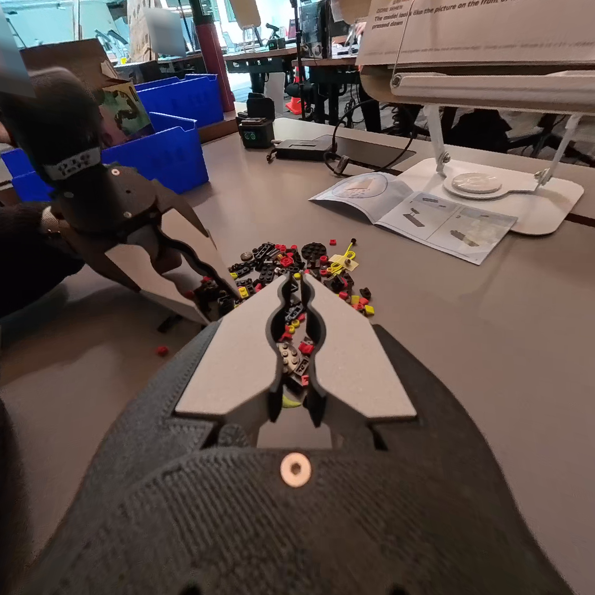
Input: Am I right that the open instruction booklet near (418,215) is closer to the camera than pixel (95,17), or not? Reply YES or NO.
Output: YES
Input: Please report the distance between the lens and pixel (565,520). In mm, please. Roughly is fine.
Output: Somewhere near 135 mm.
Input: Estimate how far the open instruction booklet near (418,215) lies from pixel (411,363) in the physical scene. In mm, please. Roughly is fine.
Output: The distance is about 318 mm.
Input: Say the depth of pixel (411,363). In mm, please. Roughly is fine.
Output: I'd estimate 78 mm.
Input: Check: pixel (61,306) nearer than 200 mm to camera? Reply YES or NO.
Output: NO
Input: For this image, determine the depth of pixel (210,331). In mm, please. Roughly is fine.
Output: It's 91 mm away.
